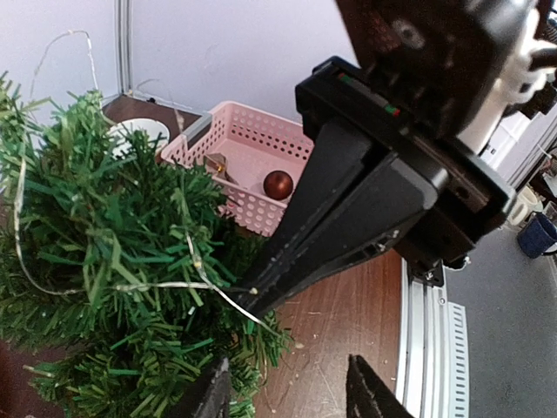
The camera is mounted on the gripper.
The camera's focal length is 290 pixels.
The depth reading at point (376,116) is 4.0in.
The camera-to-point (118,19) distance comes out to 19.9in.
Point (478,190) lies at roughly 3.6in from the camera.
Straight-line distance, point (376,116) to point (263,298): 3.1in.
